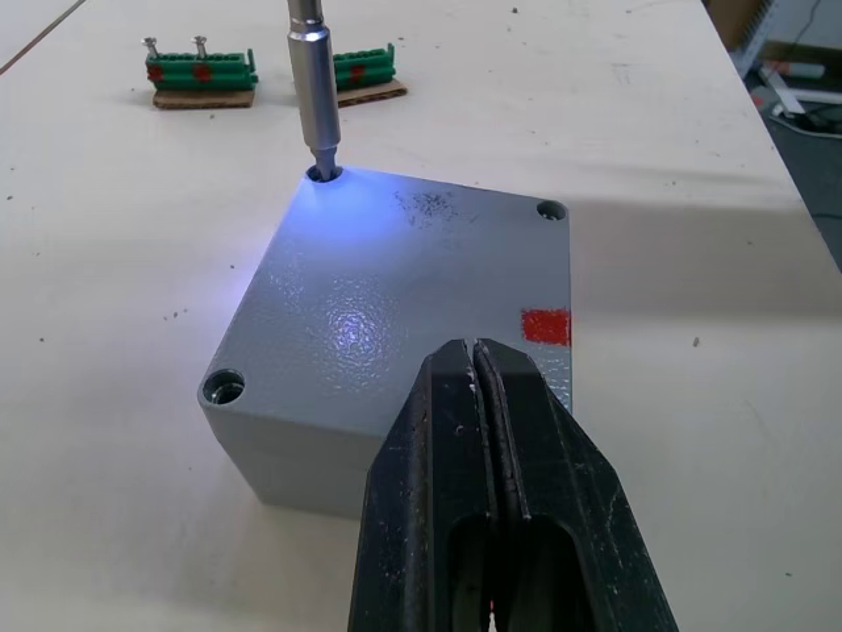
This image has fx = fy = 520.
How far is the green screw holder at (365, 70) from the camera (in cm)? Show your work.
Real span ≈ 1.5 cm
Endpoints: (362, 52), (368, 84)
Span in the image = √((368 - 362)² + (84 - 52)²) = 33 px
Depth = focal length · real span / span in the image = 520 · 1.5 / 33 = 23.6 cm
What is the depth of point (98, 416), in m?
0.149
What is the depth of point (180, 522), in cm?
13.4
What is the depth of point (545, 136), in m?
0.251
